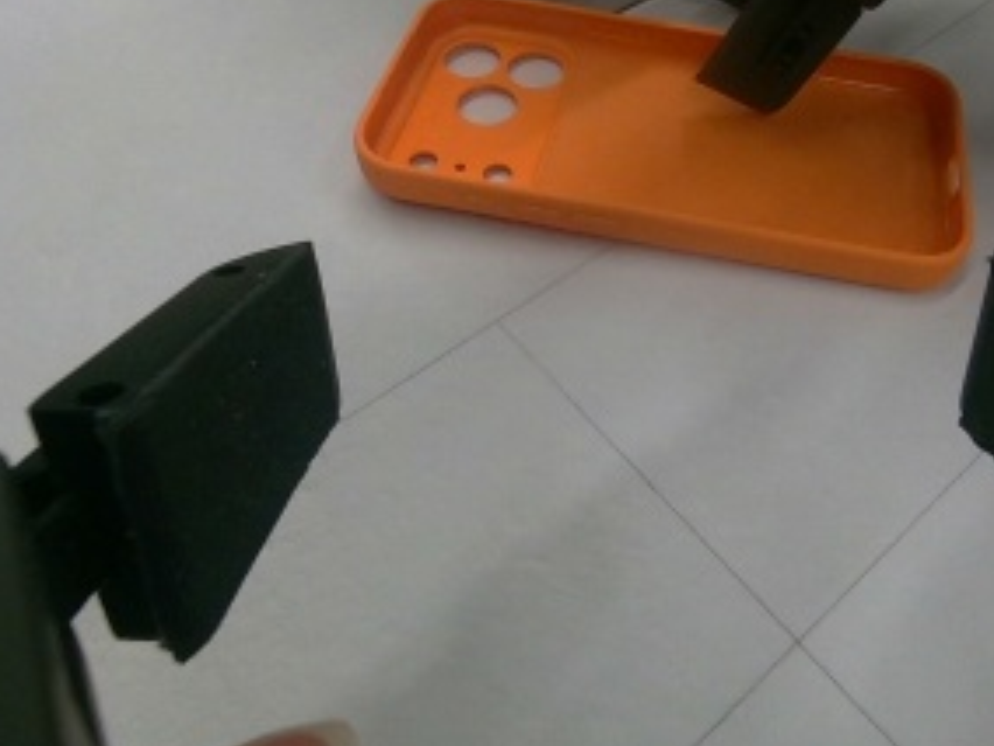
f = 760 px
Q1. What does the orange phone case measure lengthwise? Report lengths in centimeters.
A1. About 15.5 cm

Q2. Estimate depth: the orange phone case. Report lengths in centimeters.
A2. About 20.9 cm

